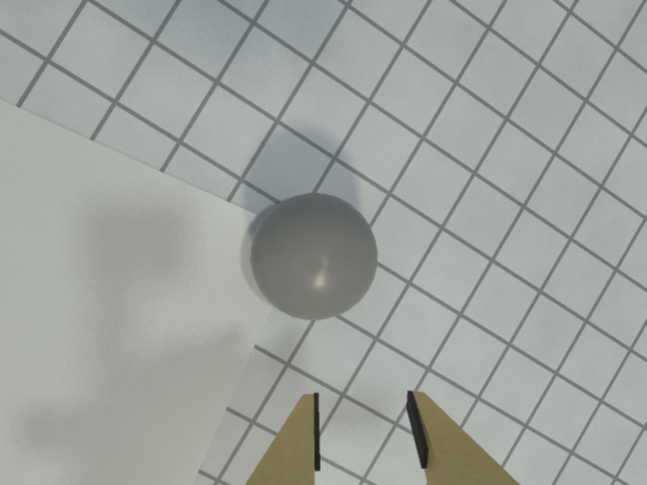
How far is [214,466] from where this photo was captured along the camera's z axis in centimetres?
22.0

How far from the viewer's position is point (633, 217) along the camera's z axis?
0.247m

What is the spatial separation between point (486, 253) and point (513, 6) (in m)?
0.108

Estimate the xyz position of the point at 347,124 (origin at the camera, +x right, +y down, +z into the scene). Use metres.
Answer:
(0.010, -0.049, 0.221)

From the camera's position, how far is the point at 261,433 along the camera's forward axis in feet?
0.730

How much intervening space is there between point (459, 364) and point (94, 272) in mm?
160

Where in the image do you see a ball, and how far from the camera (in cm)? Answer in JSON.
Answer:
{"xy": [313, 257], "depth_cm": 17.3}

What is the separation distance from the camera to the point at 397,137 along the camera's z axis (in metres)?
0.225

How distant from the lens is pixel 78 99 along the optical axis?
0.202 meters

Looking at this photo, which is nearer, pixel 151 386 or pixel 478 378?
pixel 151 386

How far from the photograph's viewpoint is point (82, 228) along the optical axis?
0.204 metres

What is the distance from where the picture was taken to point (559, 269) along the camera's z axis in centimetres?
24.2

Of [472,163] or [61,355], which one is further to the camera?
[472,163]

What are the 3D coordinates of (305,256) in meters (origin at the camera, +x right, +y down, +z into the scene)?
(-0.006, 0.004, 0.173)

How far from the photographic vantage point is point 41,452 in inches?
8.16

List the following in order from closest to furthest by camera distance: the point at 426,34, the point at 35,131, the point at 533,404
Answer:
1. the point at 35,131
2. the point at 426,34
3. the point at 533,404

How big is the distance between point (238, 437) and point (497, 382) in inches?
4.66

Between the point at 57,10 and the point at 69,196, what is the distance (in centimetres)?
7.0
